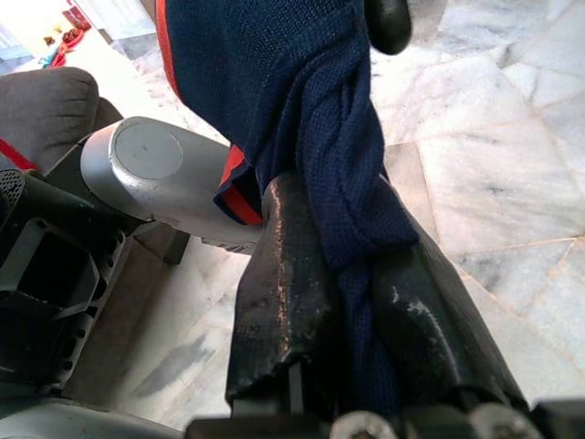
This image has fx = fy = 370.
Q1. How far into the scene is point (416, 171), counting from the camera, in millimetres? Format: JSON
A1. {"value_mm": 963}

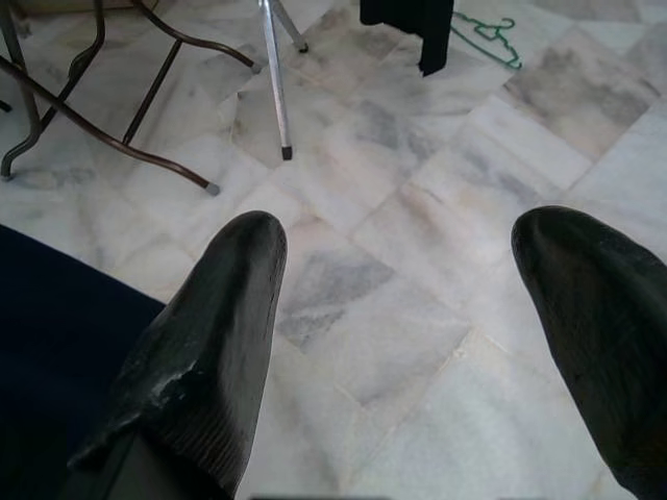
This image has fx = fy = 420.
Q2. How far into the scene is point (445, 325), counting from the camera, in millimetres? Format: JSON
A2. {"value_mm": 753}

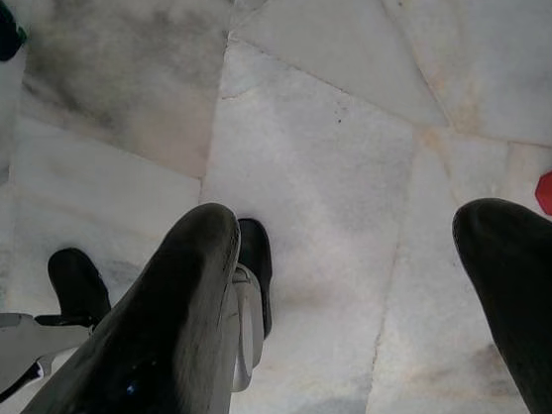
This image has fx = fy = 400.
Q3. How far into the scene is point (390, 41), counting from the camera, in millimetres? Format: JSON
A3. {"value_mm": 590}

